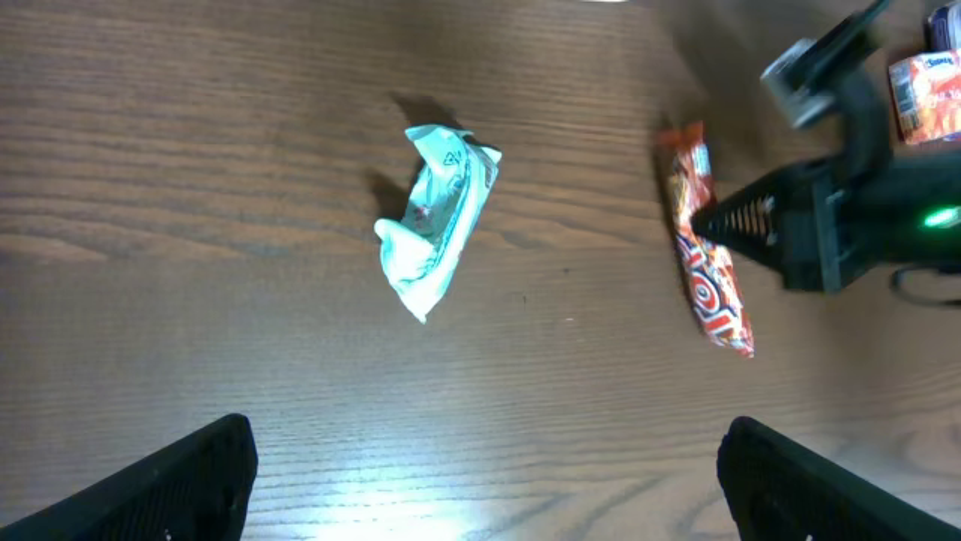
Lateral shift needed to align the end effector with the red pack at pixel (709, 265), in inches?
6.7 inches right.

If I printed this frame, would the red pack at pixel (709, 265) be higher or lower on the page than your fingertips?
Higher.

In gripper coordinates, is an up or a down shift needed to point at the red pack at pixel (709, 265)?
Down.

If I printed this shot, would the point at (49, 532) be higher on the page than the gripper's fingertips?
No.

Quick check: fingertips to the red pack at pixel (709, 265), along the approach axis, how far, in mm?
261 millimetres.

